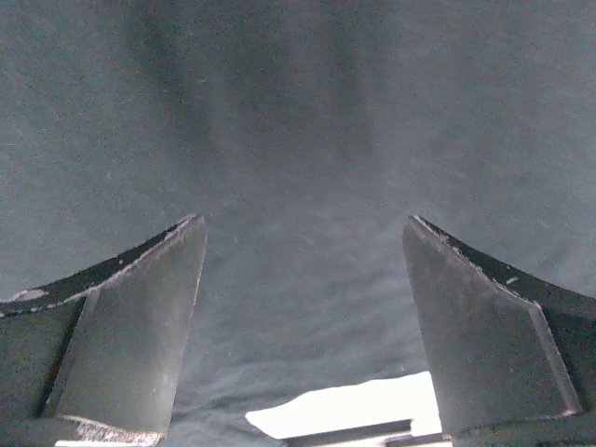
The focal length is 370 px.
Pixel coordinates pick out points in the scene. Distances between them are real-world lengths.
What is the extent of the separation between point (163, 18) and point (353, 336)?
224 mm

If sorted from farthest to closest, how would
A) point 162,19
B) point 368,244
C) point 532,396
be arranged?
point 368,244 → point 162,19 → point 532,396

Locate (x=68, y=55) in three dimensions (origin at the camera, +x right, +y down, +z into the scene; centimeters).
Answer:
(-11.1, -8.1, 16.9)

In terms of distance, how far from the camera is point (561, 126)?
18.9 cm

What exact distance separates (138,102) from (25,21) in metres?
0.056

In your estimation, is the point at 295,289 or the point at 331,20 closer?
the point at 331,20

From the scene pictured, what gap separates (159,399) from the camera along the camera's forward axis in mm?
105

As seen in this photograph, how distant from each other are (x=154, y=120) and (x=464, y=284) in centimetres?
16.5

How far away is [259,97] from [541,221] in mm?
183

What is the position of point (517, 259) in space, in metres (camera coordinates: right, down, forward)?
(0.140, 0.022, 0.231)

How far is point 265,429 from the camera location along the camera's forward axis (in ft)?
1.052

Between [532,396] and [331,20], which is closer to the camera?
[532,396]

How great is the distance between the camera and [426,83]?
178 mm

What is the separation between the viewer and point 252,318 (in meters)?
0.251

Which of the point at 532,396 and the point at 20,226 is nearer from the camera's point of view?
the point at 532,396

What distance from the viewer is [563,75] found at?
17.7 cm

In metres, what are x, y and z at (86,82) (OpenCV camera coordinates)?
(-0.106, -0.070, 0.175)

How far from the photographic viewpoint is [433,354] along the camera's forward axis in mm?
115

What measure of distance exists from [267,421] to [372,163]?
9.68 inches

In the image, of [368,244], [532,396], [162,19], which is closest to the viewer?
[532,396]

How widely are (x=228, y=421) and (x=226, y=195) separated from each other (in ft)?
0.699

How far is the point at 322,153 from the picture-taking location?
0.639ft

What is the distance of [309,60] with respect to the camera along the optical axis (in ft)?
0.565
